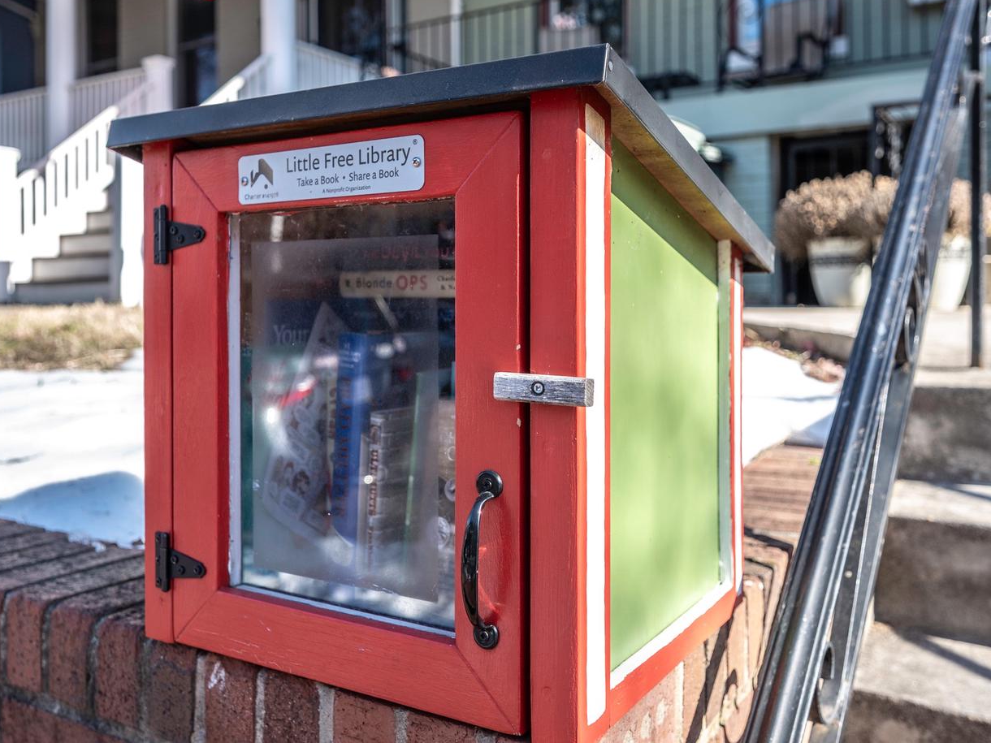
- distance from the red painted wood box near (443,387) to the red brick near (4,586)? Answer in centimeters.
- Around 60.1 cm
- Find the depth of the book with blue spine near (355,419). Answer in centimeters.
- Around 112.9 cm
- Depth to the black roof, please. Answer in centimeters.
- Around 95.9 cm
